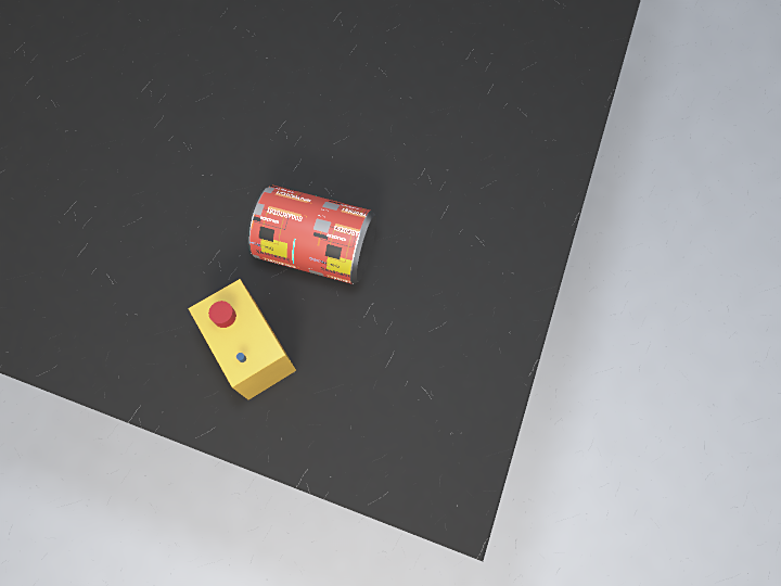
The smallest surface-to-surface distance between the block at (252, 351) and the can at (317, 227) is 3 cm.
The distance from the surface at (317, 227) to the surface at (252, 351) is 13 cm.
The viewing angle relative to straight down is 20 degrees.
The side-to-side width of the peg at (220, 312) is 2 cm.
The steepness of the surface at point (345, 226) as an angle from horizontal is 1 degree.
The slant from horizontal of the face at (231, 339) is 0 degrees.
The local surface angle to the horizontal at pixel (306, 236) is 28 degrees.
